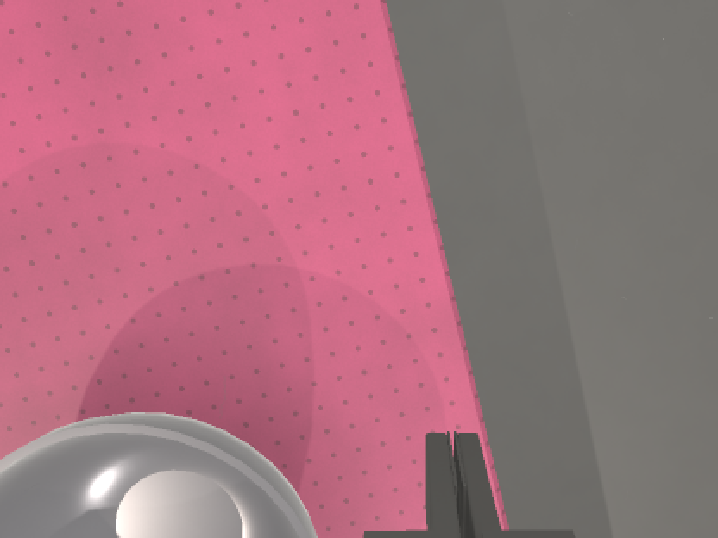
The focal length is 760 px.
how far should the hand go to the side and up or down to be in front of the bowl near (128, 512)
12.1 cm to the left / 7.7 cm down

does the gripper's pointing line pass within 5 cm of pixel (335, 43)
No

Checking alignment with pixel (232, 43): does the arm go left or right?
Left

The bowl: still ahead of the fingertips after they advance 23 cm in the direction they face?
No

